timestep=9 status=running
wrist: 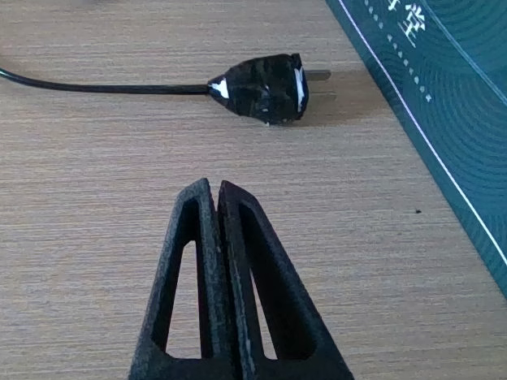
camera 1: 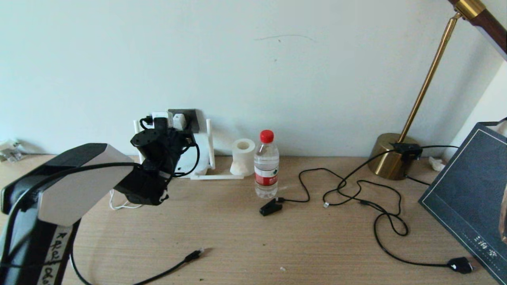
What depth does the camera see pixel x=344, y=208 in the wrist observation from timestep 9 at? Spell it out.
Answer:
twenty-seven centimetres
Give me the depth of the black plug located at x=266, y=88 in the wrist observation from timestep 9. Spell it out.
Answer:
twenty-six centimetres
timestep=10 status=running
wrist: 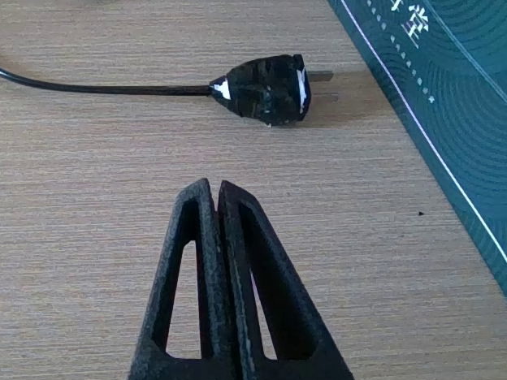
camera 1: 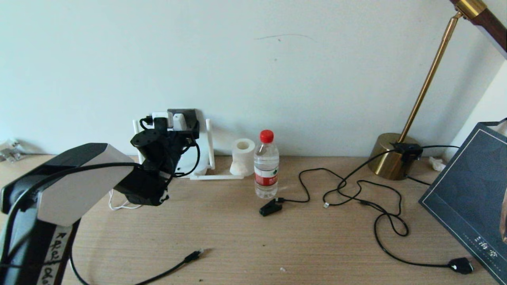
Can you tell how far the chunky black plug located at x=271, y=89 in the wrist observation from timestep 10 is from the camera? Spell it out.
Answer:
twenty-six centimetres
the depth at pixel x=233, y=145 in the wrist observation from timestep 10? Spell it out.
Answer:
twenty-seven centimetres
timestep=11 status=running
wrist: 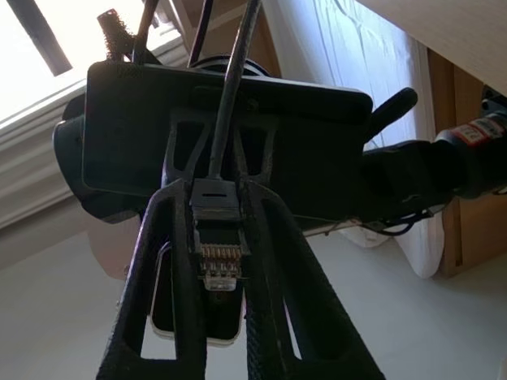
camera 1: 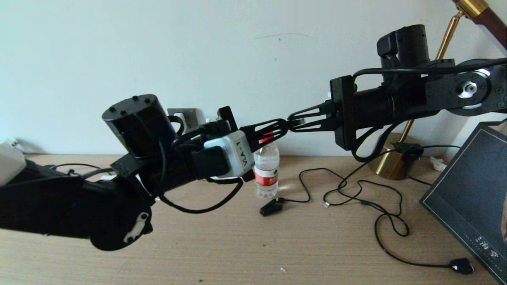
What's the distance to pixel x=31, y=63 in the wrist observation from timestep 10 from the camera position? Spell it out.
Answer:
twenty-six centimetres
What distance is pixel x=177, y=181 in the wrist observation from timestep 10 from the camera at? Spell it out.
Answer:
twenty-five centimetres
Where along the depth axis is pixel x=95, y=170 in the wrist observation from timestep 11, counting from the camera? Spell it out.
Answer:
twenty-one centimetres
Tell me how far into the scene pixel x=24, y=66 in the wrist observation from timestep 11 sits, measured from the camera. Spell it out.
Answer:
two hundred forty-four centimetres
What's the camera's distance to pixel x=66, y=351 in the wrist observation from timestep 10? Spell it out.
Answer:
twenty centimetres
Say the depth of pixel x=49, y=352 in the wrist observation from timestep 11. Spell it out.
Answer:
two hundred thirty-four centimetres
